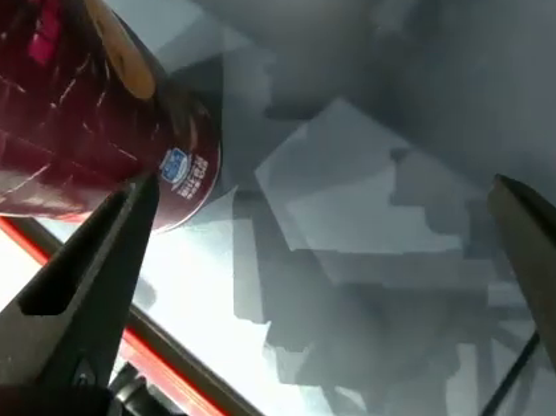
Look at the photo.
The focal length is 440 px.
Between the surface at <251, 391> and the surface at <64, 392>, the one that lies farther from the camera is the surface at <251, 391>.
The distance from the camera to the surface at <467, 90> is 20.1 cm.
